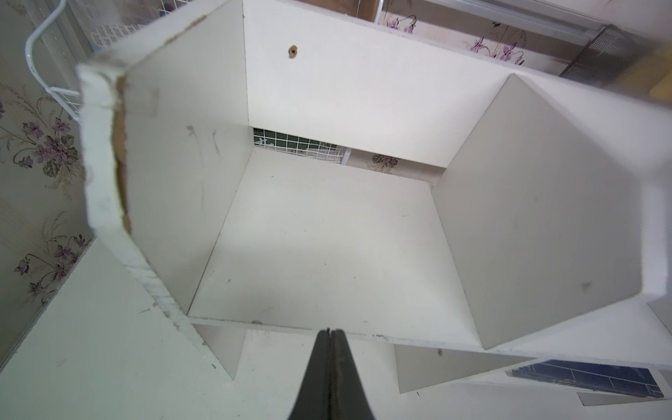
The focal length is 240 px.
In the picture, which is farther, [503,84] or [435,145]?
[435,145]

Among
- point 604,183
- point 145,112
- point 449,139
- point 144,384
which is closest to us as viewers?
point 145,112

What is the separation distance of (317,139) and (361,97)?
0.156ft

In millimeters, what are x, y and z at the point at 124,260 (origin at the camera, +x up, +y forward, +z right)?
(-18, 82, -72)

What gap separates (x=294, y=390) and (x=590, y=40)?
63.1 cm

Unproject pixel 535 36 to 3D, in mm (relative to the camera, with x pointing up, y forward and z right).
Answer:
(259, 380, 330)

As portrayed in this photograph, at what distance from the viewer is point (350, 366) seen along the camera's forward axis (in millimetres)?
72

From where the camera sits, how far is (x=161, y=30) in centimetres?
8.1

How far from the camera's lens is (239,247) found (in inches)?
6.24

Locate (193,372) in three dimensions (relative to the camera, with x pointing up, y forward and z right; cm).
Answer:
(-20.4, 31.0, -18.3)

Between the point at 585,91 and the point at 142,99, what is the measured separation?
0.813 ft

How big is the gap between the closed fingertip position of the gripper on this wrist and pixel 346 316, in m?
0.055

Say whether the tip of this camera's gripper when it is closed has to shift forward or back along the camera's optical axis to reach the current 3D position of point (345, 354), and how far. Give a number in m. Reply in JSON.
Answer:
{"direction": "back", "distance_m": 0.019}

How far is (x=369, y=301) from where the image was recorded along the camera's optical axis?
0.156 m

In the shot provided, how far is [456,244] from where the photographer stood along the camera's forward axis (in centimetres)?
19.1

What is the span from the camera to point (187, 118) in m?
0.097

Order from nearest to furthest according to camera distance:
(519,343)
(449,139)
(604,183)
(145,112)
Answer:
1. (145,112)
2. (604,183)
3. (519,343)
4. (449,139)

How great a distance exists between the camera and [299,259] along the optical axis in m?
0.165

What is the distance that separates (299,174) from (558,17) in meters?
0.428

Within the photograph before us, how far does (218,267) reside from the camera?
14.8cm

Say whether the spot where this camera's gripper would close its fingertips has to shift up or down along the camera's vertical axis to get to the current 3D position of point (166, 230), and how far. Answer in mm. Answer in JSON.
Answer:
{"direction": "up", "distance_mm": 42}

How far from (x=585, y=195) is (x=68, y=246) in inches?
24.73

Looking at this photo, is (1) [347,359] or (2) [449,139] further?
(2) [449,139]

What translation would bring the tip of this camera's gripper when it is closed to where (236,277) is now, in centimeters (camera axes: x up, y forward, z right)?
(0.9, 5.1, -6.0)

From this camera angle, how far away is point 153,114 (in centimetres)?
7.7

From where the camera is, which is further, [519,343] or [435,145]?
[435,145]

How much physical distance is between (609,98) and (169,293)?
28.8 cm
